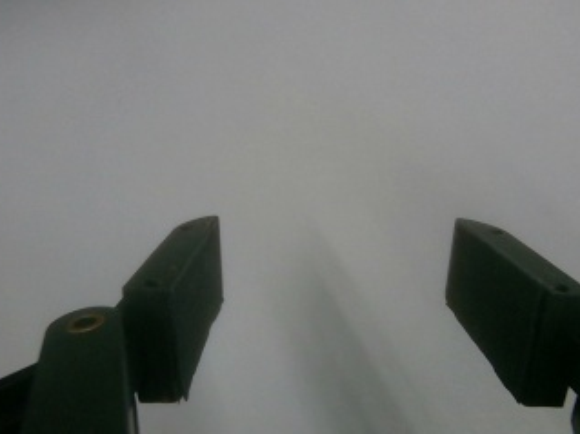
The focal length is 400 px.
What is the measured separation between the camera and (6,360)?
0.524ft

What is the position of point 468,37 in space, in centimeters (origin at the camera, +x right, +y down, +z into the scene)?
(11.1, -11.2, 24.2)

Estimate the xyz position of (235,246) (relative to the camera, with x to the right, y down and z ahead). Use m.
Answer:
(-0.024, 0.013, 0.180)

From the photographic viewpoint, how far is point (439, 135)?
20.5 centimetres

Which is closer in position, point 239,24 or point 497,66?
point 497,66

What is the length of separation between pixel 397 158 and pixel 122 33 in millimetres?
191

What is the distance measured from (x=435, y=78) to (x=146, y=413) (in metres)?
0.220

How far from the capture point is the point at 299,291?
0.168m

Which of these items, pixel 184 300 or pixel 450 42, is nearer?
pixel 184 300

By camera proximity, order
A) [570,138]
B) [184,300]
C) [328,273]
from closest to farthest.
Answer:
1. [184,300]
2. [328,273]
3. [570,138]

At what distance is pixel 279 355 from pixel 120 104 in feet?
0.536

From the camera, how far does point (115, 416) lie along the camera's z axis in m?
0.048

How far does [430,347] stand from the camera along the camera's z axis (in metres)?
0.155

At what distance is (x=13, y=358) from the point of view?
0.160 meters

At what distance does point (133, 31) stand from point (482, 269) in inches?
10.08

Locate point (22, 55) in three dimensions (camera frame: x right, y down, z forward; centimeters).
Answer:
(-16.5, -10.0, 24.7)

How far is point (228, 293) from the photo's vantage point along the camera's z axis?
0.170m

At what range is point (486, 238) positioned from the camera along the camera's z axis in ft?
0.286

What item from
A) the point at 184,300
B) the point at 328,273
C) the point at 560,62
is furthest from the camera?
the point at 560,62

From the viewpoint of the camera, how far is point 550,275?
0.073 m

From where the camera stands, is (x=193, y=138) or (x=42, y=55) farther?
(x=42, y=55)

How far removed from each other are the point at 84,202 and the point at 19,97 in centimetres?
9.1

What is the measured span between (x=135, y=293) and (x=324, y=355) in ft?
0.349
